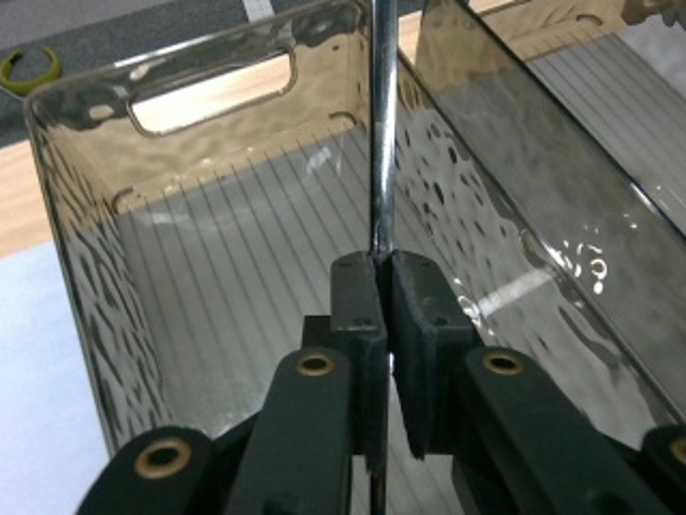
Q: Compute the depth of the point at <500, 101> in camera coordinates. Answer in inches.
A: About 8.8 inches.
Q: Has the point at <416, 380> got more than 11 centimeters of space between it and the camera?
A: No.
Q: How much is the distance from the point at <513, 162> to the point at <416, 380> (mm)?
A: About 182 millimeters.
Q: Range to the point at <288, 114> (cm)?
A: About 26.7 centimeters.
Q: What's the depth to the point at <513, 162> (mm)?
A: About 232 millimeters.
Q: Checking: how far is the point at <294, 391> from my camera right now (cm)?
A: About 6.5 centimeters.
